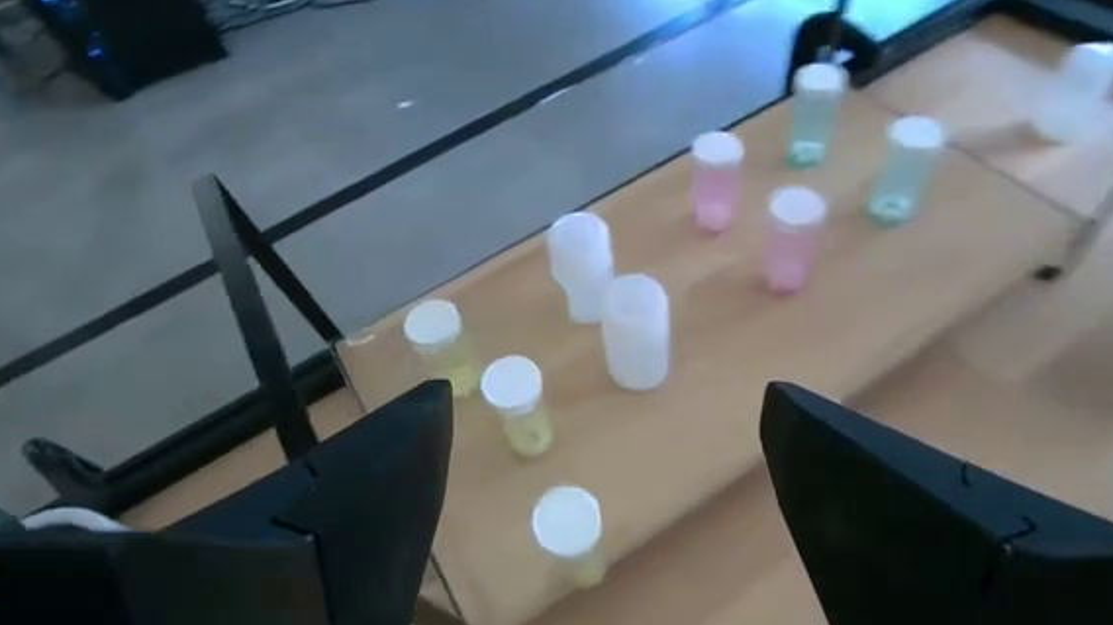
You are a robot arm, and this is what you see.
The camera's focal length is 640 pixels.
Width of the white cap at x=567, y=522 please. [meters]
0.026
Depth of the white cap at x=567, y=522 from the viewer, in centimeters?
24.2
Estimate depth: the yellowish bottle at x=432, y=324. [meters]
0.310
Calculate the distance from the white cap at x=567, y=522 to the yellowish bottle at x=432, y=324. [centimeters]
11.9
